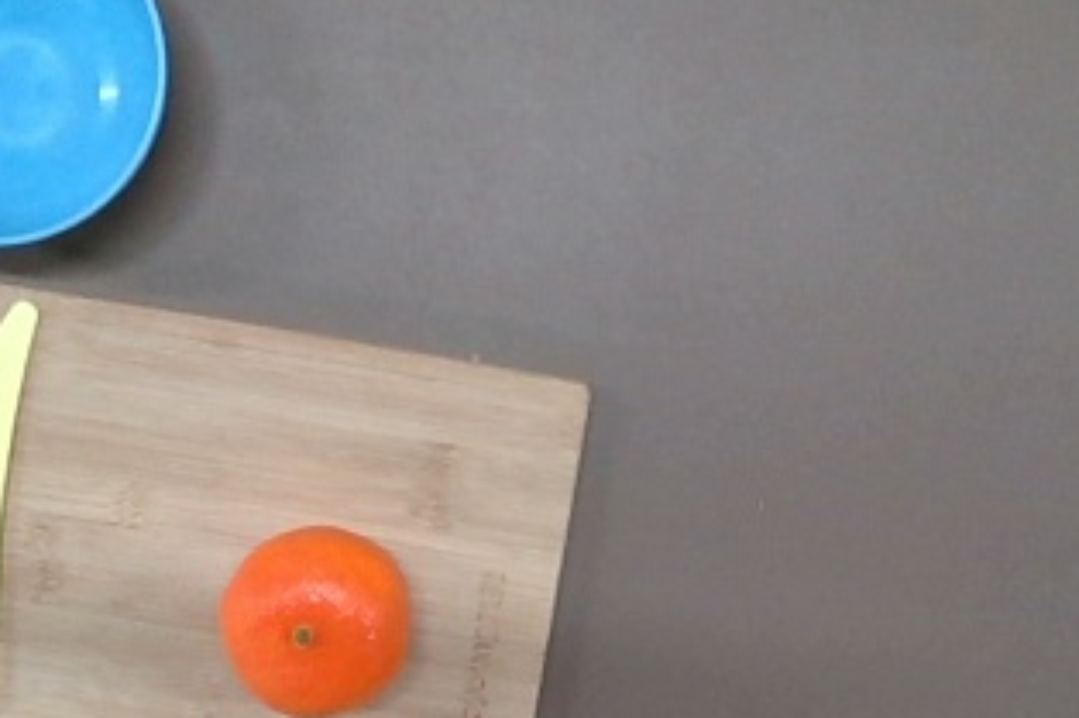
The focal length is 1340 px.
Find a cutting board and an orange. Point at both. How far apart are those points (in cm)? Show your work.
Cutting board: pixel (183, 434), depth ≈ 55.1 cm
Orange: pixel (314, 613), depth ≈ 50.0 cm
Gap in the image plane ≈ 9.1 cm
Depth gap = 55.1 - 50.0 = 5.1 cm
Distance = √(gap in the image plane² + depth gap²) = √(9.1² + 5.1²) = 10.4 cm
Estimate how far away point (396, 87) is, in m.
0.551
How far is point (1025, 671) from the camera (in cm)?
57.2
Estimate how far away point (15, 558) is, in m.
0.555
